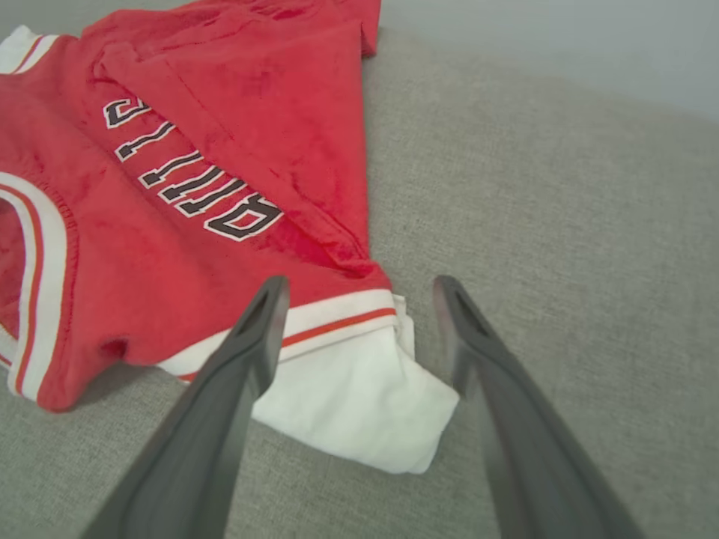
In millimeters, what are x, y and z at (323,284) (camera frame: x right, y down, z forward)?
(-17, 7, 172)

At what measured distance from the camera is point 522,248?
0.673ft

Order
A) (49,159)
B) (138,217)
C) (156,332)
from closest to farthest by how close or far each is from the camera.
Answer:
(156,332) → (138,217) → (49,159)

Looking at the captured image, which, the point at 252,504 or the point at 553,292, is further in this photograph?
the point at 553,292

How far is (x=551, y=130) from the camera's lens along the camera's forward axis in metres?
0.250

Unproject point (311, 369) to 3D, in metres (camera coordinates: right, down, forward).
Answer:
(-0.020, 0.040, 0.148)

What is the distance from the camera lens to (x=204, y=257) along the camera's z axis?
0.181 metres

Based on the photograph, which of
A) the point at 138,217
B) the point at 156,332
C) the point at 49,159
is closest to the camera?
the point at 156,332

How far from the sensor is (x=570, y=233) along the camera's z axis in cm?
21.1

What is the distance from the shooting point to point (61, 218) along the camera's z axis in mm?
179

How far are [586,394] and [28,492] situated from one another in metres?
0.268

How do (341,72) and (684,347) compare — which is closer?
(684,347)

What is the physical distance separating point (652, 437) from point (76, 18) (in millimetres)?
508

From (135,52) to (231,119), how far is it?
9.9 cm

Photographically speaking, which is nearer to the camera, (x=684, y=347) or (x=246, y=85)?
(x=684, y=347)

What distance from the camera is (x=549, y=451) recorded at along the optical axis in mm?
61

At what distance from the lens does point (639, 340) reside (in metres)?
0.186

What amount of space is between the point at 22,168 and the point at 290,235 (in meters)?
0.157

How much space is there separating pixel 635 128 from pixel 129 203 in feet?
1.095

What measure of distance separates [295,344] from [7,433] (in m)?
0.156

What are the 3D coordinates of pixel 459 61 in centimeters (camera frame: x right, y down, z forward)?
(8.0, -16.6, 28.7)

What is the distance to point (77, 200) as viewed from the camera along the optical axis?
186mm

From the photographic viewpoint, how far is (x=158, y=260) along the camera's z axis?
0.168m
